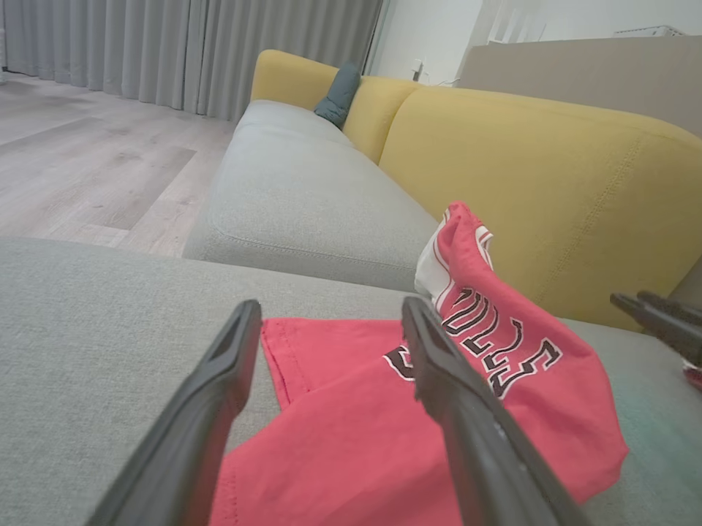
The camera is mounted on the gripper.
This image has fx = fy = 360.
From where the camera sits, does the spot at pixel <420, 58> lie nearer than the spot at pixel <400, 405>? (yes/no)
no
Of the spot at pixel <126, 112> and the spot at pixel <52, 232>, which has the smaller depth?
the spot at pixel <52, 232>
depth of the spot at pixel <292, 107>
Report lengths in feet. Round it. Write numbers in words.
eight feet
Could you figure out which of the spot at pixel <437, 372> and the spot at pixel <271, 69> is farther away?
the spot at pixel <271, 69>
how far apart the spot at pixel <292, 107> and the spot at pixel <400, 405>
Report lengths in feet. Round it. Write numbers in words.
eight feet
